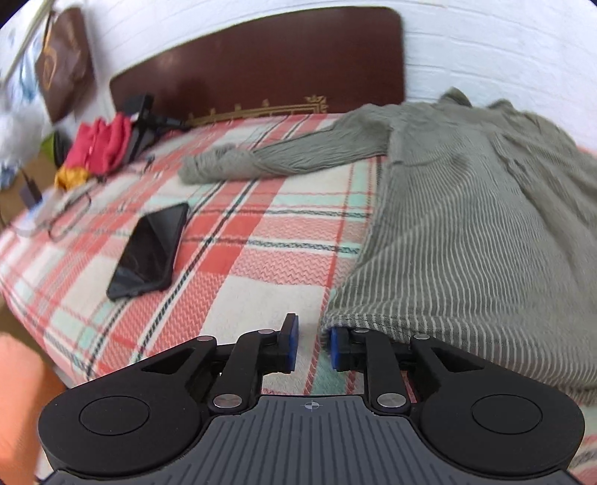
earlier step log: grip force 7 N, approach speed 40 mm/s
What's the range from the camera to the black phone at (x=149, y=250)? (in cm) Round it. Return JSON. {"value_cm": 23}
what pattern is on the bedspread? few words plaid
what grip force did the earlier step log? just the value 7 N
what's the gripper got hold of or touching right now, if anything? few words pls hem of the gray shirt
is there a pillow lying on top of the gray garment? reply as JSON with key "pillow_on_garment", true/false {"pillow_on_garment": false}
